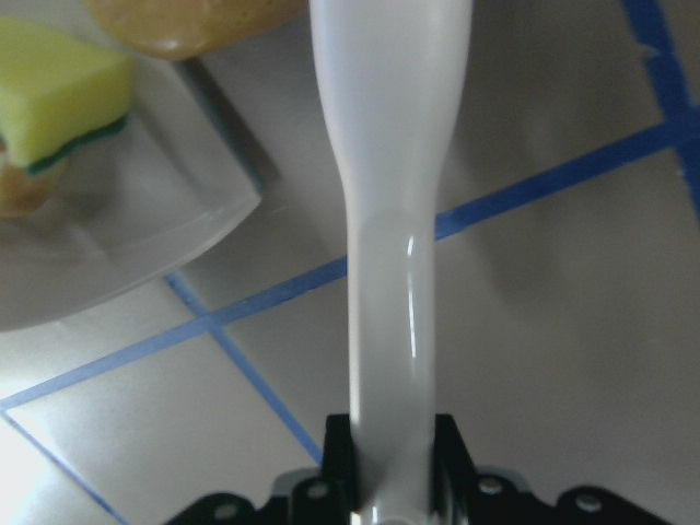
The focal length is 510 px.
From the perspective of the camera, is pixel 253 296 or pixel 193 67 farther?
pixel 253 296

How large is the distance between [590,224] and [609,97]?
49 mm

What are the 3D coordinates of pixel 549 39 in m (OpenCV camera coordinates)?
(0.066, -0.075, 0.169)

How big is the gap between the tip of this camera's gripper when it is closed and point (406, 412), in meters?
0.037

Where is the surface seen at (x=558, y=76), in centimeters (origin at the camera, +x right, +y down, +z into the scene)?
(7.1, -6.5, 17.4)

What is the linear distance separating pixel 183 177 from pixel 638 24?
0.631 feet

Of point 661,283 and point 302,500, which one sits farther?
point 661,283

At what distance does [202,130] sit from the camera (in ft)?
0.737

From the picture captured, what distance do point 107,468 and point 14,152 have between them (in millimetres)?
319

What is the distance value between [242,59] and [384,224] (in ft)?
0.380

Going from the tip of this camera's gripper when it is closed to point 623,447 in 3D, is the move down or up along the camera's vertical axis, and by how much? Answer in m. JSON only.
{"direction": "down", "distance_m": 0.033}

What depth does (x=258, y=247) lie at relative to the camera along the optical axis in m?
0.250

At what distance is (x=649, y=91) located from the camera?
6.61 inches

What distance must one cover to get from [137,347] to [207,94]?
0.180 m

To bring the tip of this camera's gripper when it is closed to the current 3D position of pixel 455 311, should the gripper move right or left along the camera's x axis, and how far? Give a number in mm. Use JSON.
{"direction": "right", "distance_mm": 36}

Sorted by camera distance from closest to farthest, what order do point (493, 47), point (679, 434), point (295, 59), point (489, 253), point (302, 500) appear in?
1. point (302, 500)
2. point (493, 47)
3. point (295, 59)
4. point (489, 253)
5. point (679, 434)

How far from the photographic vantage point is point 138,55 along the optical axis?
213 millimetres

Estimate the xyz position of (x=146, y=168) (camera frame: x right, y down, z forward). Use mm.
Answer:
(-99, -46, 245)

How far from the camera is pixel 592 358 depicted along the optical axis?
0.229 metres

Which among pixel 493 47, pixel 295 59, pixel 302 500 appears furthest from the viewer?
pixel 295 59

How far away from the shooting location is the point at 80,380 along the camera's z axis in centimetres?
36.3

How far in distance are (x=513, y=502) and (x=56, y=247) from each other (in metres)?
0.281

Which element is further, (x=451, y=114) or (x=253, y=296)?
(x=253, y=296)

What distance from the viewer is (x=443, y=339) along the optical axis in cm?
24.8

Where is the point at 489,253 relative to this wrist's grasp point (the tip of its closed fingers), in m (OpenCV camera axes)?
(0.047, -0.063, 0.056)

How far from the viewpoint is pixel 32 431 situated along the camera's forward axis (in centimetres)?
42.8

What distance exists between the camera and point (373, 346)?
13.0cm
